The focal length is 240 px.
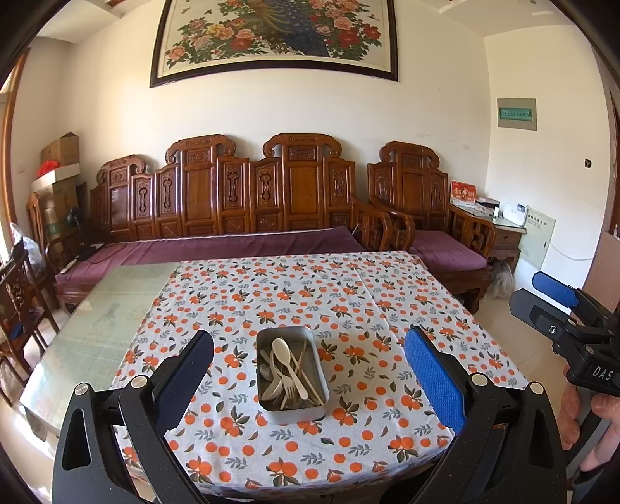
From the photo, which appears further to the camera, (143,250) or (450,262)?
(143,250)

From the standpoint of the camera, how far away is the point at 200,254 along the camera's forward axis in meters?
1.219

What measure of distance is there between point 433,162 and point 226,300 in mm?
1725

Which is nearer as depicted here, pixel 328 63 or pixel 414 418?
pixel 414 418

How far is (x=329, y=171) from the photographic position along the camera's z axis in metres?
1.493

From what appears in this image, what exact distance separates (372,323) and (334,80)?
1562mm

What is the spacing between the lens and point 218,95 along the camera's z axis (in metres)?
1.224

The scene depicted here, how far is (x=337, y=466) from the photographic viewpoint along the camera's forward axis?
10.92 inches

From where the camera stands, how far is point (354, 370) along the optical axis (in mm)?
467

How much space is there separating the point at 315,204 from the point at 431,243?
79.5 cm

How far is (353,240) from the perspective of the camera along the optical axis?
1.384 meters

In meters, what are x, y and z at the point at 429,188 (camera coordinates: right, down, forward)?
(0.909, -0.572, 1.589)

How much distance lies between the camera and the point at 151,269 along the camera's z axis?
2.715 ft

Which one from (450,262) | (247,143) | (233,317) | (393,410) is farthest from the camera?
(247,143)

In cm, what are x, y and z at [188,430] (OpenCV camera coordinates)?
(-22.0, 30.1, 31.1)

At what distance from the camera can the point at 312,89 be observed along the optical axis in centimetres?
129.1

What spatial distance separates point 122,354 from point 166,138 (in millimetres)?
1504
